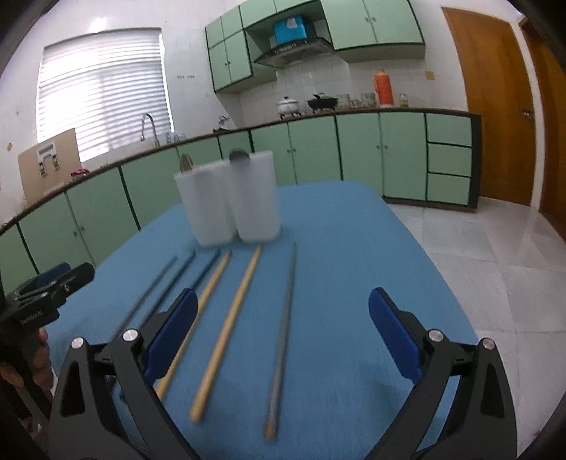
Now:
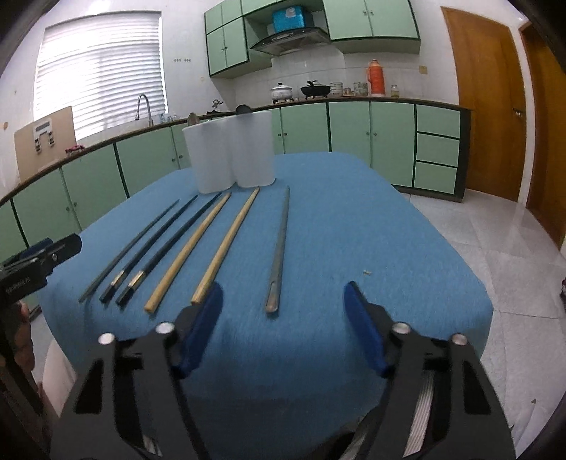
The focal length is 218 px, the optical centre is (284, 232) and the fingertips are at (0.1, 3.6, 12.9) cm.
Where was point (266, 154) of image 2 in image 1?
[268, 202]
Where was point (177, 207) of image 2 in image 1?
[175, 269]
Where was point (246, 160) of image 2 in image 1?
[247, 213]
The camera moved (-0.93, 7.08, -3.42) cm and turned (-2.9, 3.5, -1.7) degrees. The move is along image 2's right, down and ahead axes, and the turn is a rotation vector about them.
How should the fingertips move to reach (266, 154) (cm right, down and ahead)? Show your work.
In image 1: (268, 202)
Lens distortion: too large to triangulate
Depth by eye ~ 33.7 cm
Right of the camera ~ -3.0 cm
Down from the camera ~ -12.7 cm
From the fingertips = (right, down, depth) - fingertips = (-3.0, -12.7, 33.7) - (0.1, 3.6, 12.9) = (-3.1, -16.3, 20.8) cm
Between the fingers? no
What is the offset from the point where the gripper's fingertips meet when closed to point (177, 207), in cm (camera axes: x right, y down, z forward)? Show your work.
In image 1: (175, 269)
Lens distortion: too large to triangulate
Depth by eye ~ 31.5 cm
Right of the camera ~ -16.9 cm
Down from the camera ~ -3.9 cm
From the fingertips = (right, down, depth) - fingertips = (-16.9, -3.9, 31.5) - (0.1, 3.6, 12.9) = (-17.0, -7.5, 18.6) cm
Between the fingers? no
